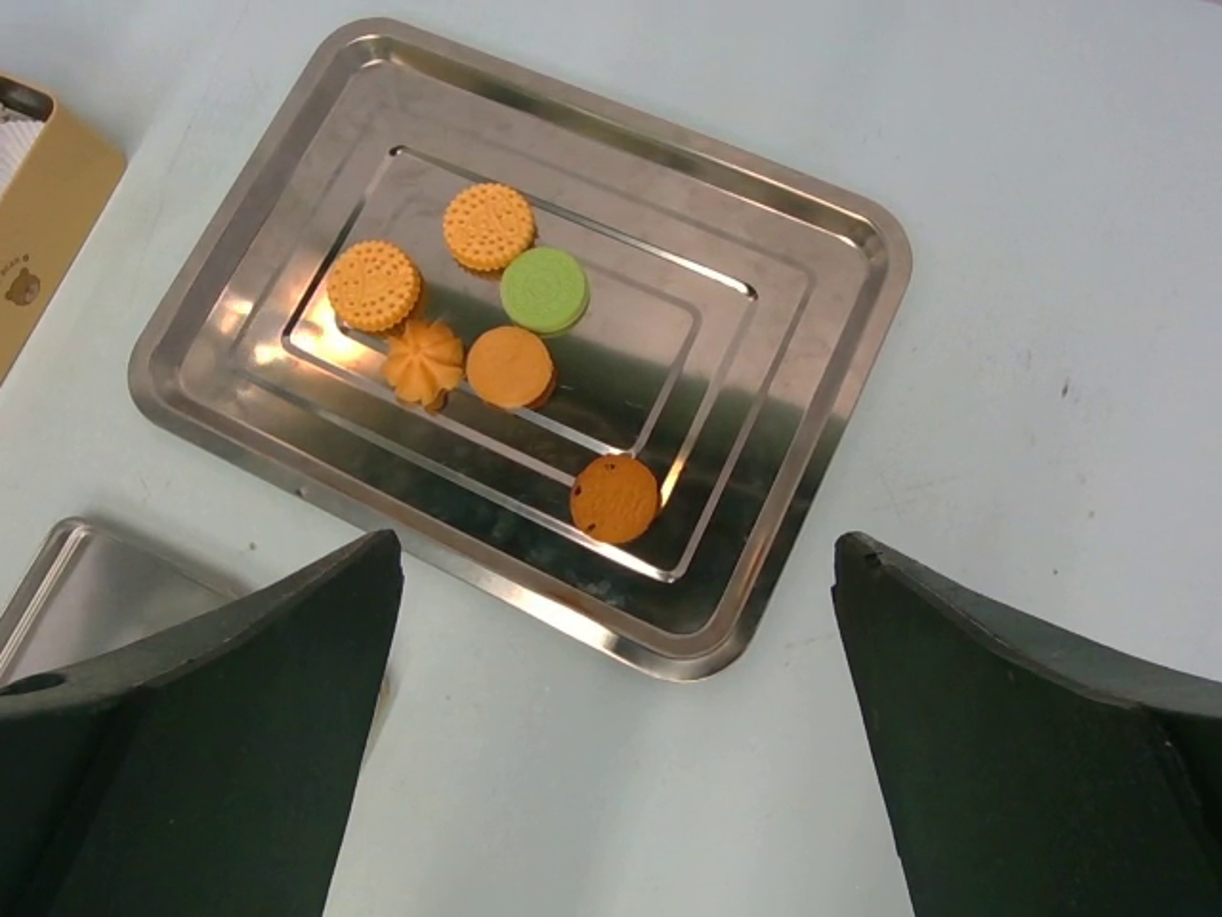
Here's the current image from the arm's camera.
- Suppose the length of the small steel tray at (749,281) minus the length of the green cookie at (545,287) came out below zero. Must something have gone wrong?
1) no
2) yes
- 2) yes
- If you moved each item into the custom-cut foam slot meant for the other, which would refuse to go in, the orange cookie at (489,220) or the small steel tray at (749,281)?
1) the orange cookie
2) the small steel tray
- 2) the small steel tray
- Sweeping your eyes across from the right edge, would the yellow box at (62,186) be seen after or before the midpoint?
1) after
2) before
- 1) after
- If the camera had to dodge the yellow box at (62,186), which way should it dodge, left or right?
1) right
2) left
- 1) right
